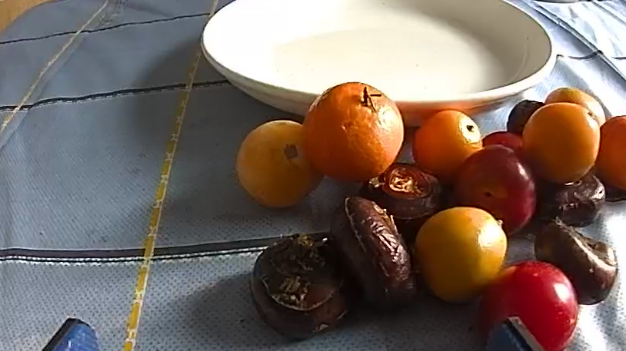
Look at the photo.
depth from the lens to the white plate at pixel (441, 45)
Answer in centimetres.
35.0 centimetres
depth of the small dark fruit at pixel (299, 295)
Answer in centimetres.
16.8 centimetres
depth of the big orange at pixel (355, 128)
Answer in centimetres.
19.5 centimetres
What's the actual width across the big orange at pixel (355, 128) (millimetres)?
44 millimetres
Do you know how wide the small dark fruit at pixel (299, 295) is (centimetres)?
3.5 centimetres
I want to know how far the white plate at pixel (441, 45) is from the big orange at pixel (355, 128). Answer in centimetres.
20.2 centimetres
